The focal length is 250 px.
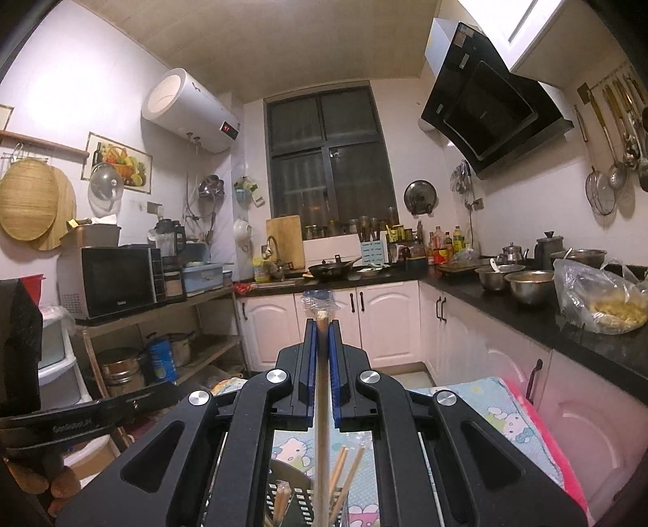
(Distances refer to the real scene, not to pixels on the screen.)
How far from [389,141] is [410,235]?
91.1 centimetres

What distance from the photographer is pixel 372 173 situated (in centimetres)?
215.5

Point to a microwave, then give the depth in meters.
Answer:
[118,280], 0.753 meters

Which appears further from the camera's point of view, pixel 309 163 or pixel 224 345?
pixel 309 163

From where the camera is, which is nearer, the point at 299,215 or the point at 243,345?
the point at 243,345

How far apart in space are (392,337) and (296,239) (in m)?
1.15

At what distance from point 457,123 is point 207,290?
6.070 feet

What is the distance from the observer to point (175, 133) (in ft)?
4.93

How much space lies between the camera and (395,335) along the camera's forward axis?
1.56 meters

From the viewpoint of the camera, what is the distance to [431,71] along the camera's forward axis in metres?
1.58

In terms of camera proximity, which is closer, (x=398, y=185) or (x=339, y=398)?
(x=339, y=398)

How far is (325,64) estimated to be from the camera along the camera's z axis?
1.79 m

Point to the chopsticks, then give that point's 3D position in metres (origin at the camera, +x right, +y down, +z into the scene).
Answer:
(350, 479), at (0.028, 0.207, 0.176)

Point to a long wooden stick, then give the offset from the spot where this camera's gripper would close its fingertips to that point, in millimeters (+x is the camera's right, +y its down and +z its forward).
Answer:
(322, 405), offset (-1, 28, -26)

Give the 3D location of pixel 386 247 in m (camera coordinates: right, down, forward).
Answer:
(0.551, -0.163, 2.055)

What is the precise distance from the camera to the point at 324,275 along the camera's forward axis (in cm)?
164.9

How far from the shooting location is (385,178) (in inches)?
83.49

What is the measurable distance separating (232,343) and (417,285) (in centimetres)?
128.0

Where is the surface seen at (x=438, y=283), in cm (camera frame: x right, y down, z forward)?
(56.1, 8.3, 111.0)

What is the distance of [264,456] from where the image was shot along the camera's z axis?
49mm

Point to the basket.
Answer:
(295, 485)
